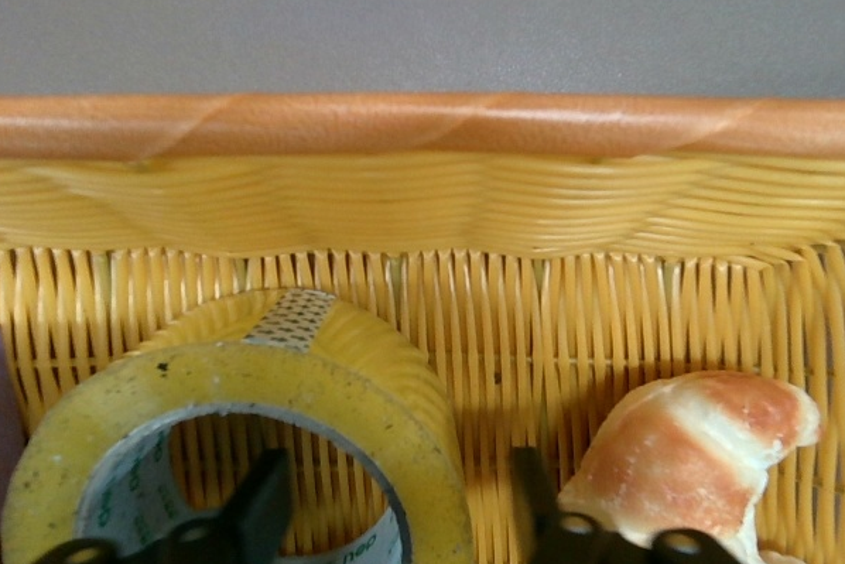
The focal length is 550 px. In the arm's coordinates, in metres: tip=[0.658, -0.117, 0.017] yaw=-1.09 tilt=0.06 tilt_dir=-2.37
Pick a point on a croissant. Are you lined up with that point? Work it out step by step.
Croissant: at (688, 444)
Where the gripper would land: (400, 468)
Gap right in the image ≈ 0.076 m
Gap up in the image ≈ 0.017 m
Image right, in the arm's axes = (cos(yaw), sin(yaw)) = (cos(-1.09), sin(-1.09)) = (0.462, -0.887)
Image up, in the arm's axes = (-sin(yaw), cos(yaw)) = (0.887, 0.462)
Move = gap right × image right + gap up × image up = 0.076 × (0.462, -0.887) + 0.017 × (0.887, 0.462) = (0.050, -0.060) m
Target = tip + move = (0.658, -0.117) + (0.050, -0.060) = (0.708, -0.177) m
Distance to move = √(0.050² + (-0.060)²) = 0.078 m
Lined up (within 0.02 m)? 0.078 ≥ 0.02, so no
